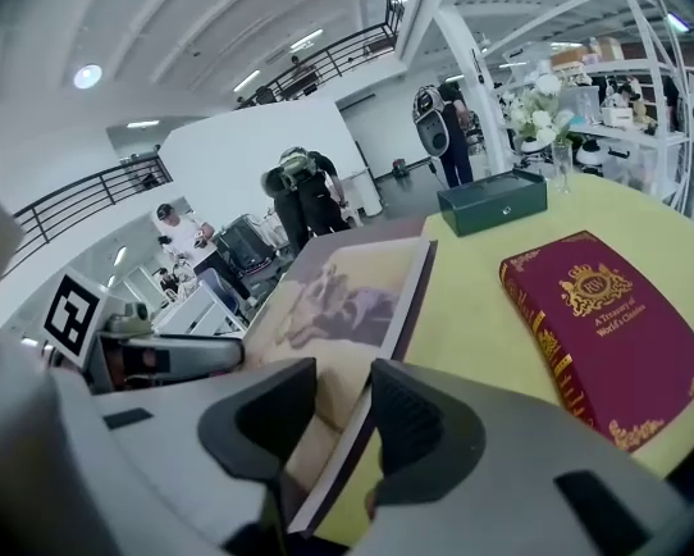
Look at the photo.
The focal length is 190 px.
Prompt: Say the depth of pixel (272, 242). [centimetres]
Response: The depth is 376.3 cm.

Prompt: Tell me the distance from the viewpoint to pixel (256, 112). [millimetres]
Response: 2491 mm.

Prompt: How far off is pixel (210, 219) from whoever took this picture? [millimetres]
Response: Approximately 3771 mm.

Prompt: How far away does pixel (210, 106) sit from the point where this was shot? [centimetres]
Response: The depth is 431.8 cm.

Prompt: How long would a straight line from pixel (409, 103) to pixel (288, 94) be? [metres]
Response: Roughly 3.180 m.

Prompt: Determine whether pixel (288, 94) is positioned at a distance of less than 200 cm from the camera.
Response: No.

